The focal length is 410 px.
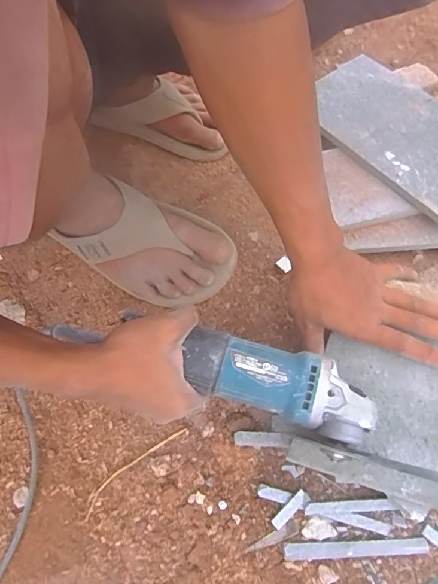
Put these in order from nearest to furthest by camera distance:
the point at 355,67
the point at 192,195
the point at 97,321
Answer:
1. the point at 97,321
2. the point at 192,195
3. the point at 355,67

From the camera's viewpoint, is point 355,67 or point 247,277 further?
point 355,67

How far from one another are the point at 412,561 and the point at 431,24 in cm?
80.5

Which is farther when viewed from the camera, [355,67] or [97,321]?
[355,67]

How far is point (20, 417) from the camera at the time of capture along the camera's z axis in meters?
0.484

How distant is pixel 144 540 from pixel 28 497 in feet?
0.452

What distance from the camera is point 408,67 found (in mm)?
647

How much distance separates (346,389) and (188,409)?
0.462 ft

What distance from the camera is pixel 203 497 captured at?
1.454 feet

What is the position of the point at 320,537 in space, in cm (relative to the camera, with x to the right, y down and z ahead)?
(10.7, 25.9, 43.2)

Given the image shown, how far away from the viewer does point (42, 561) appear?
436 mm

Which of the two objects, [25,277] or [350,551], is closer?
[350,551]

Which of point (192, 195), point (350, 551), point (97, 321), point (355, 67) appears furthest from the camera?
point (355, 67)

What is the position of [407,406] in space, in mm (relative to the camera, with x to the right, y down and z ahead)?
(185, 112, 400)

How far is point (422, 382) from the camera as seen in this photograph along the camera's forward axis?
0.401m

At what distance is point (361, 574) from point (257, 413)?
0.636 feet

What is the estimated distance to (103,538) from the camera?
1.461 ft

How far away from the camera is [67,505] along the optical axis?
0.456 metres

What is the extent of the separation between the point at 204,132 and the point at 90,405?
421 mm

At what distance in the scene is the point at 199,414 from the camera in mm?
476

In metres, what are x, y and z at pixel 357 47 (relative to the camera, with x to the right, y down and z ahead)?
(0.236, -0.417, 0.696)

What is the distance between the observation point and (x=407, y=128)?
55.6 centimetres
